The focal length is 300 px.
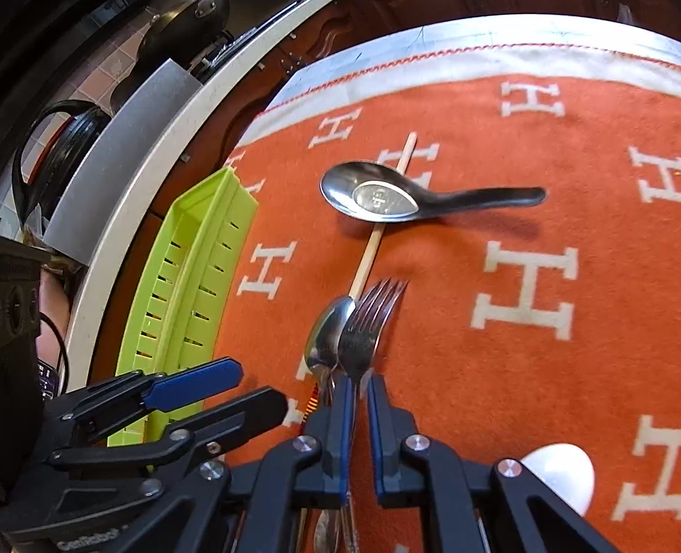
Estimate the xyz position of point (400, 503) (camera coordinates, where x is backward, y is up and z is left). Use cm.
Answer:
(-6.0, -5.9, -1.5)

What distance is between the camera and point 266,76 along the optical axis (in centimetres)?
46.0

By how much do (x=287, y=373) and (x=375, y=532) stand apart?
3.98 inches

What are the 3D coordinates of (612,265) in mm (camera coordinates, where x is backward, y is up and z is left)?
(-93, 9, -121)

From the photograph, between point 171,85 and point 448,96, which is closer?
point 448,96

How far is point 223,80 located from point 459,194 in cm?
44.1

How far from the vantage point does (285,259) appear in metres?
0.211

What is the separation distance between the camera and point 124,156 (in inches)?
13.01

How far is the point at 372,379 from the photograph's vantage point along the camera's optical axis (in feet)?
0.372

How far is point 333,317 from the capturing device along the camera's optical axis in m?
0.148

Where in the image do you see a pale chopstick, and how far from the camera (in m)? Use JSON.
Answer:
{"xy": [363, 266], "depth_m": 0.164}

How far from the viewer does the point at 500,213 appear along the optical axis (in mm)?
136

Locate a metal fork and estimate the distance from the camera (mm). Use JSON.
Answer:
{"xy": [368, 322], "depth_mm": 141}

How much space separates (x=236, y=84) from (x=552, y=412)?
0.567 metres

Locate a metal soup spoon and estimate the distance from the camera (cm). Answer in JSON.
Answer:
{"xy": [375, 195], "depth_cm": 16.8}

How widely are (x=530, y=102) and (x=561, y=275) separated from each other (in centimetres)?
13.5

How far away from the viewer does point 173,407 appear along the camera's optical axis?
13.3 cm

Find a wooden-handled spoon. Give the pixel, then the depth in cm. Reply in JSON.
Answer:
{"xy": [324, 337], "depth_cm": 14.5}

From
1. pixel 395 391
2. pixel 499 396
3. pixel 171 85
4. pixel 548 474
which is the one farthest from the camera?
pixel 171 85

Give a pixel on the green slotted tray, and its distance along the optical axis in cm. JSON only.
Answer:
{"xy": [200, 271], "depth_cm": 20.9}

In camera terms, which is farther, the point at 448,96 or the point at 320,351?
the point at 448,96

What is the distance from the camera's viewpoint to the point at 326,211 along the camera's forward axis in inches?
8.19
